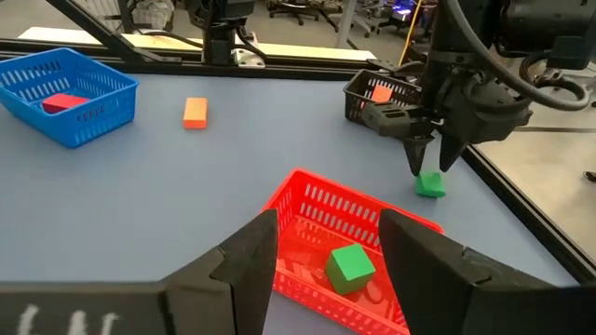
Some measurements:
Input: Give the along-axis distance from the fingertip plane to the red block @ (60, 101).
Output: approximately 300 mm
Input: Could you work out the full three-part move from my fingertips to the green block @ (350, 269)?
Output: right by 34 mm, then down by 116 mm, then forward by 116 mm
Input: Which way is the red block @ (60, 101) from the gripper, left or right?
Output: left
